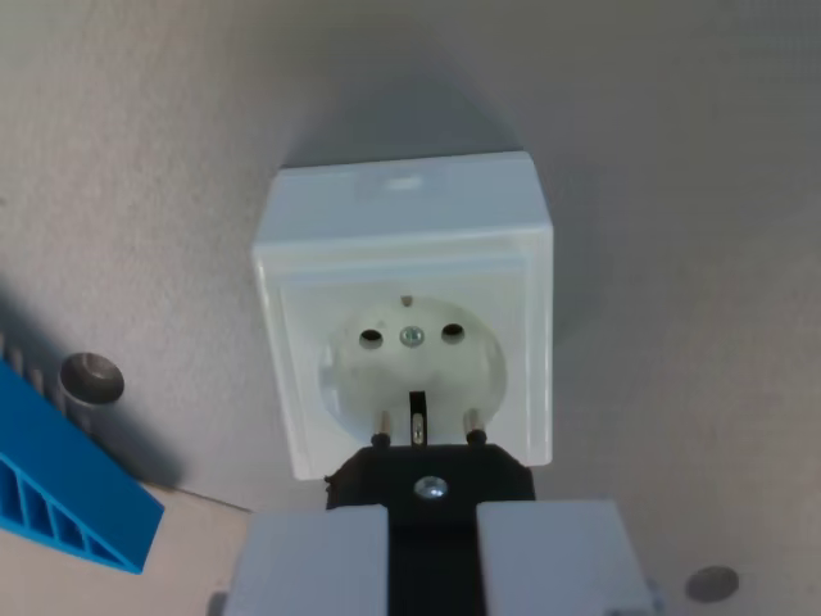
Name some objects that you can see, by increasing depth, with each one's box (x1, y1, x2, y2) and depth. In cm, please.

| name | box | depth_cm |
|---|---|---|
| white power socket | [254, 153, 553, 479] | 15.5 |
| blue plastic part | [0, 361, 164, 574] | 20.7 |

